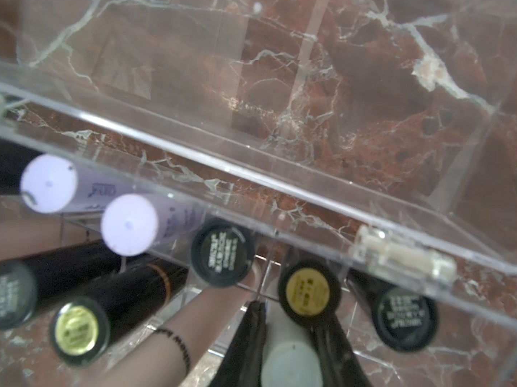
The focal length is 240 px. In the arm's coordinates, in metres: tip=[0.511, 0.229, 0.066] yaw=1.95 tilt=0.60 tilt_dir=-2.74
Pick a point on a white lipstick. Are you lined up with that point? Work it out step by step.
White lipstick: pixel (290, 362)
Where the gripper would land if it went straight down: (289, 311)
Error right in the image ≈ 0.001 m
Error up in the image ≈ -0.003 m
Image right, in the arm's axes = (cos(yaw), sin(yaw)) = (cos(1.95), sin(1.95)) = (-0.370, 0.929)
Image up, in the arm's axes = (-sin(yaw), cos(yaw)) = (-0.929, -0.370)
Move = error right × image right + error up × image up = 0.001 × (-0.370, 0.929) + (-0.003) × (-0.929, -0.370) = (0.002, 0.002) m
New position = tip + move = (0.511, 0.229) + (0.002, 0.002) = (0.513, 0.231) m
Distance to move = √(0.002² + 0.002²) = 0.003 m
Lined up (within 0.02 m)? 0.003 < 0.02, so yes
